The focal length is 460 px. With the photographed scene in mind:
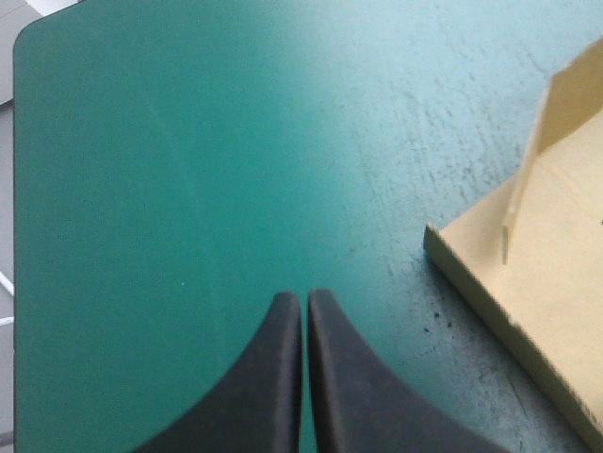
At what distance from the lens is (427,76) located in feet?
1.308

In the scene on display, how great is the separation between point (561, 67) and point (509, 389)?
24.7 centimetres

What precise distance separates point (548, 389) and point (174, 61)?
0.426 m

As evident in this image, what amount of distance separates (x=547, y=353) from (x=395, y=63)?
0.840ft

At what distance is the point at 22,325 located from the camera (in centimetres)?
43.3

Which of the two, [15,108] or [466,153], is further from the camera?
[15,108]

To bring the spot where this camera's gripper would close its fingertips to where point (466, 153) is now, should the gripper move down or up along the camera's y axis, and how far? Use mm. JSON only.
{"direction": "up", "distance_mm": 71}

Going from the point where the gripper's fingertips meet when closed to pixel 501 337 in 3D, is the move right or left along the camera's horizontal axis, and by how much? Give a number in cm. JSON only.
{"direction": "right", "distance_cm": 13.8}

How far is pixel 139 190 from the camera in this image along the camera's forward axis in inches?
17.43

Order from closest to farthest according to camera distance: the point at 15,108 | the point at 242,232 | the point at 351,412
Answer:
the point at 351,412
the point at 242,232
the point at 15,108

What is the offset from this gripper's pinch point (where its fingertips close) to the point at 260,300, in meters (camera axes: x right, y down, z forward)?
(-0.032, 0.048, 0.260)

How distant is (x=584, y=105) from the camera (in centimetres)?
33.5

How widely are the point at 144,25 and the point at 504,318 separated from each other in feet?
1.459

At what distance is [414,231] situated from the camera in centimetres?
36.4

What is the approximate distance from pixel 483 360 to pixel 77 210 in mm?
379

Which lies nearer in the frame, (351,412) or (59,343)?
(351,412)

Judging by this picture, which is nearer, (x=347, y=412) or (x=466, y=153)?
(x=347, y=412)

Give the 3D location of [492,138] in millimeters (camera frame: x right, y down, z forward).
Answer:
(153, -51, 369)

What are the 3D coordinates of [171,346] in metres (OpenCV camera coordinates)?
(-0.105, 0.119, 0.390)

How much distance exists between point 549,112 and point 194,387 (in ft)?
1.092

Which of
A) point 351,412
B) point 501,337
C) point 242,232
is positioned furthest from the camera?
point 242,232

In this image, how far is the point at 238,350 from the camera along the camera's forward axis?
14.70 inches

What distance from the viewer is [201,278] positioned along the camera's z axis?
0.400 metres

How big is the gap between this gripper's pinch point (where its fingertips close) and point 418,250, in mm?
256

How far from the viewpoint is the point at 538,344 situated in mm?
317

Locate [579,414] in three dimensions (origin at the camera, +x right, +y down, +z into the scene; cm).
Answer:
(17.1, 12.8, 28.5)

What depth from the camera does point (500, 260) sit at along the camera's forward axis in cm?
33.9
